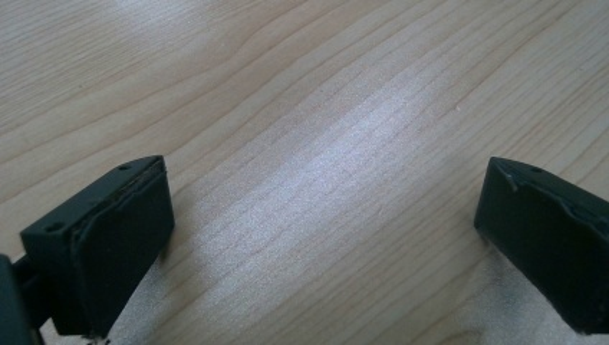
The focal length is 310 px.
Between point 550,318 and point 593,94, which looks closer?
point 550,318

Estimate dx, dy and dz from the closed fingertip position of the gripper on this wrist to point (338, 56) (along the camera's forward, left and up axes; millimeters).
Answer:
(11, -3, 48)

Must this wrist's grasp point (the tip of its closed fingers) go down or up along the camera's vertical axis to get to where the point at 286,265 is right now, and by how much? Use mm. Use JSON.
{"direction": "down", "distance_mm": 26}

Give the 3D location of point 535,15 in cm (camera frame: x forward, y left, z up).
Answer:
(13.4, -10.0, 6.8)

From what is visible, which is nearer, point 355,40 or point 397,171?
point 397,171

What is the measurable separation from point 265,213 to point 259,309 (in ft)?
0.09

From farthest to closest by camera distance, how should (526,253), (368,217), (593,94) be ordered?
(593,94) → (368,217) → (526,253)

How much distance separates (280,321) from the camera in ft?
0.28

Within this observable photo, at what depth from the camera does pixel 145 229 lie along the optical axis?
0.07m

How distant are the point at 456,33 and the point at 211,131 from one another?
0.11m

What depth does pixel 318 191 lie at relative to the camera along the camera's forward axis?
101mm

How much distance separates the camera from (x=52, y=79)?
11.6 centimetres

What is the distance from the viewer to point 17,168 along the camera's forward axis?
102 millimetres

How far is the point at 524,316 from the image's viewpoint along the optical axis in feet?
0.29

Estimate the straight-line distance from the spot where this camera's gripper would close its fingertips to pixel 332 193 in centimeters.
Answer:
1.1

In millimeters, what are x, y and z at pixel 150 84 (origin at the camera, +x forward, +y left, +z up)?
(116, 58, 33)

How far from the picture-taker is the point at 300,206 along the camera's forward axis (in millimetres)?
100

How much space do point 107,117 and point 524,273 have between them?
13.5 cm

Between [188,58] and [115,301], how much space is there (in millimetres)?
92

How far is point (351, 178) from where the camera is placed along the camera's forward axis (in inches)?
4.07

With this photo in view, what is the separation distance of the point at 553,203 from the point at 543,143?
5.9cm

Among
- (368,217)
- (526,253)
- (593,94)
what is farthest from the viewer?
(593,94)

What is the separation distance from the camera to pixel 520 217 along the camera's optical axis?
7.2cm

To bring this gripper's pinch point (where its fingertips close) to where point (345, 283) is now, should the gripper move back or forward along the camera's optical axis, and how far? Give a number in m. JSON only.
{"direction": "back", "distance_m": 0.021}

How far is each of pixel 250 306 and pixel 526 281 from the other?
0.269 feet

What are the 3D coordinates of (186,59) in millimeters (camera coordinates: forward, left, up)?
(121, 46, 44)

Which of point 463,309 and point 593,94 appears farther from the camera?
point 593,94
